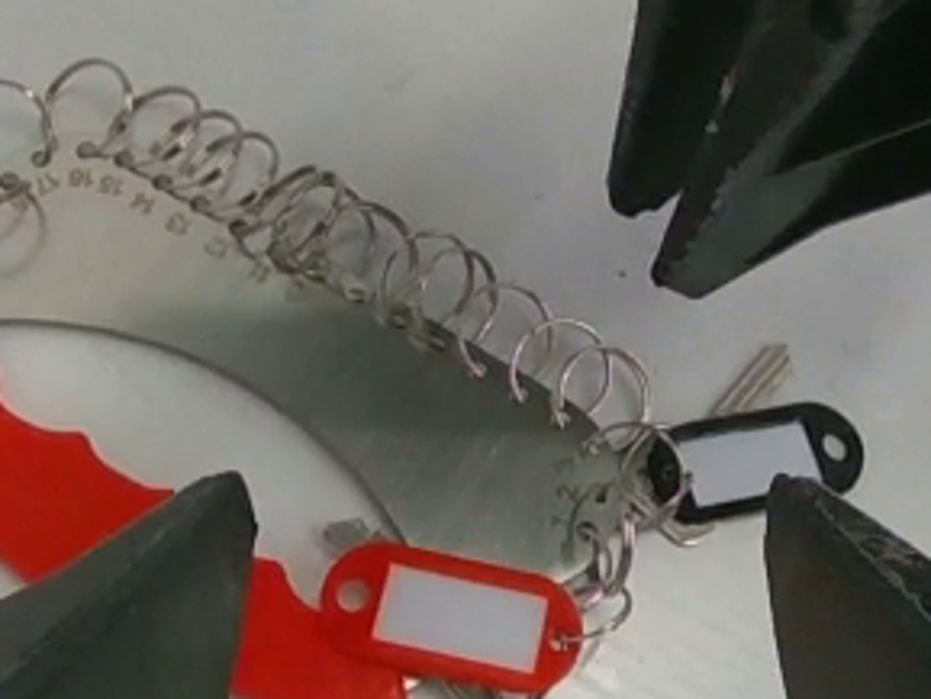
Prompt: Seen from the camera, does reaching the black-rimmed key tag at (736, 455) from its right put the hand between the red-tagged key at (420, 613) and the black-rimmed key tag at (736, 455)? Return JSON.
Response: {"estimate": "no"}

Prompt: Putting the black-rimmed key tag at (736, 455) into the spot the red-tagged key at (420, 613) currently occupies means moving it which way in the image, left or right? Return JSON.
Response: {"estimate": "left"}

